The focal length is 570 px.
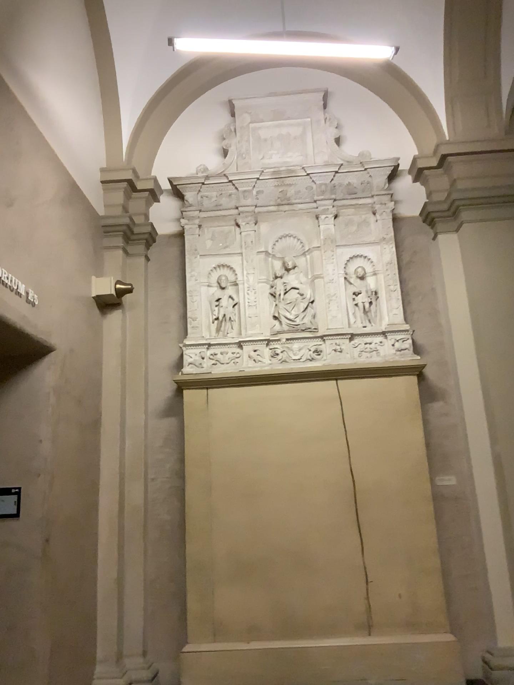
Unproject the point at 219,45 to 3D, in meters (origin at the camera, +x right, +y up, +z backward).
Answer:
(-0.24, 1.95, -3.84)

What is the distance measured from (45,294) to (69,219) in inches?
32.7

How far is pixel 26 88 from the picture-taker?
3.91m

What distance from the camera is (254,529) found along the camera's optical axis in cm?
490

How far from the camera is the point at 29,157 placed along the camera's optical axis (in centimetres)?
386

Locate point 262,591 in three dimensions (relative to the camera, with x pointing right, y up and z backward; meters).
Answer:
(0.05, -2.13, -4.75)

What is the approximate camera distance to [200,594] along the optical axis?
481cm

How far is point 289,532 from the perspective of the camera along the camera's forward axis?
4.88 meters

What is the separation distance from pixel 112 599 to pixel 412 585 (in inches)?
97.8

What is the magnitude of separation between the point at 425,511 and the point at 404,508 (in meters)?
0.18

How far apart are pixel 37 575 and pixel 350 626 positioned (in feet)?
8.18

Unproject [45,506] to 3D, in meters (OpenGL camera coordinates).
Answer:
(-1.47, -1.19, -4.00)

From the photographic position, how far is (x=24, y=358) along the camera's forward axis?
13.4 feet

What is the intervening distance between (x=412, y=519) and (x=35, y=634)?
118 inches

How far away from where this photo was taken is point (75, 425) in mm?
4375

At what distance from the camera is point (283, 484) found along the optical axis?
4.98 m

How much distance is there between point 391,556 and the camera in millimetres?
4770
